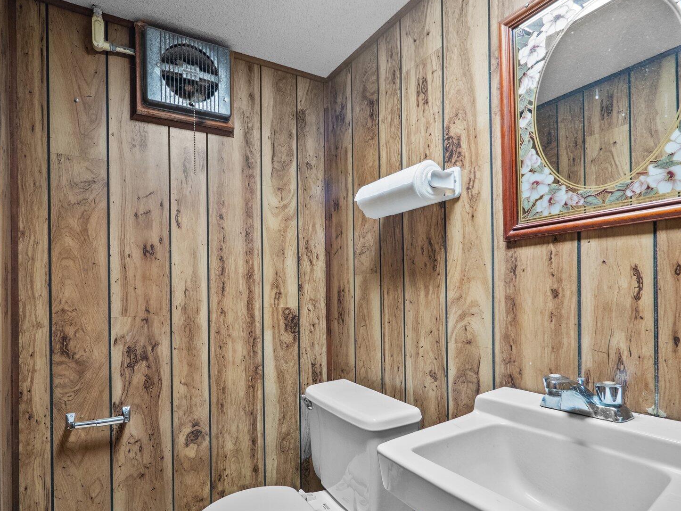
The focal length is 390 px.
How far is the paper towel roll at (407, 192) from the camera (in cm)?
122.9
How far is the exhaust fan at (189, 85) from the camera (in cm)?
143.4
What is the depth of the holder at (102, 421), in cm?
128.9
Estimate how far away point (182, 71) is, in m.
1.390
